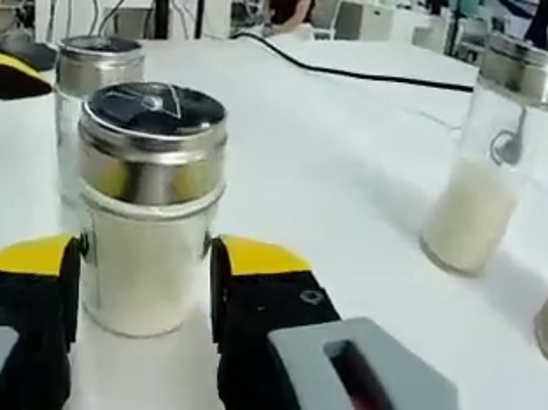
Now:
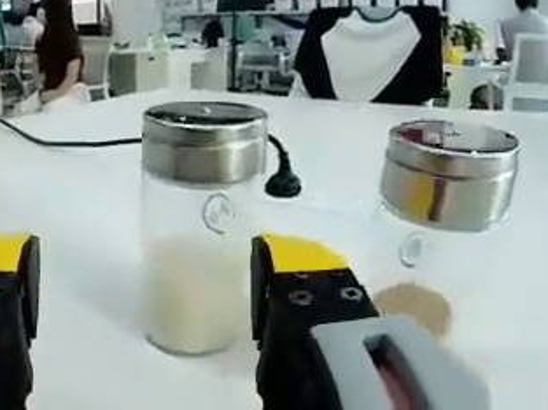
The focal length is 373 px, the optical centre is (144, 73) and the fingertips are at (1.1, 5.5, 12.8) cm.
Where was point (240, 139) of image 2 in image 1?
out of view
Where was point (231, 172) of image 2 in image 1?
[544, 94]
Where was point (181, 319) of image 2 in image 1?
[465, 233]
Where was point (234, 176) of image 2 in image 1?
[544, 98]
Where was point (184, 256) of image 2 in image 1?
[481, 176]
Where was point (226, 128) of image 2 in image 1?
[547, 55]
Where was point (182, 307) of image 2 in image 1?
[472, 218]
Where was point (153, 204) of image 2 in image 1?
[476, 114]
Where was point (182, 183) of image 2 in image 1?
[511, 93]
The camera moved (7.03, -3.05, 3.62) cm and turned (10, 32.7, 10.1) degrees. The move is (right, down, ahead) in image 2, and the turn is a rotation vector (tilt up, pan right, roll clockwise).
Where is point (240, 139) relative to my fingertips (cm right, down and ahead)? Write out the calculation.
Same point in image 1: out of view, so can't triangulate
Depth ≈ 13.6 cm
Right of the camera = (x - centre x) × depth / focal length = (240 - 144) × 13.6 / 373 = 3.5 cm
Down from the camera = (y - centre y) × depth / focal length = (139 - 73) × 13.6 / 373 = 2.4 cm
Offset = (right, down, depth) - fingertips = (3.5, 2.4, 13.6) - (1.1, 5.5, 12.8) = (2.4, -3.1, 0.8) cm
Between the fingers? no
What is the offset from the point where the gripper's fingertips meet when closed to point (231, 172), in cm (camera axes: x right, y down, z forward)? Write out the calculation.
Same point in image 1: (544, 94)
Lens distortion: too large to triangulate
Depth ≈ 13.5 cm
Right of the camera ≈ 3.3 cm
Down from the camera ≈ 3.8 cm
Offset = (right, down, depth) - fingertips = (3.3, 3.8, 13.5) - (1.1, 5.5, 12.8) = (2.2, -1.7, 0.7) cm
Between the fingers? maybe
